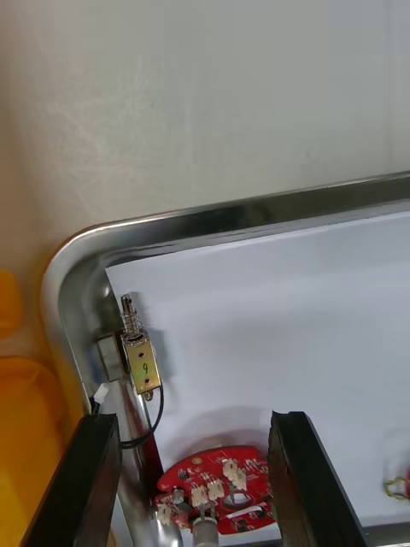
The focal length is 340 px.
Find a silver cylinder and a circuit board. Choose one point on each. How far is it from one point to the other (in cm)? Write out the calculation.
Silver cylinder: at (204, 532), depth: about 20.4 cm
Circuit board: at (237, 489), depth: about 19.5 cm
Difference in the image plane: about 3.8 cm
Depth difference = 20.4 - 19.5 = 0.9 cm
Total distance = sqrt(difference in the image plane^2 + depth difference^2) = sqrt(3.8^2 + 0.9^2) = 3.9 cm
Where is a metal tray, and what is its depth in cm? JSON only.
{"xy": [76, 297], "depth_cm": 15.7}
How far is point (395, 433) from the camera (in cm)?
20.1
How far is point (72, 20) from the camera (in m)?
0.145
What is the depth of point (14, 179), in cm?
16.3
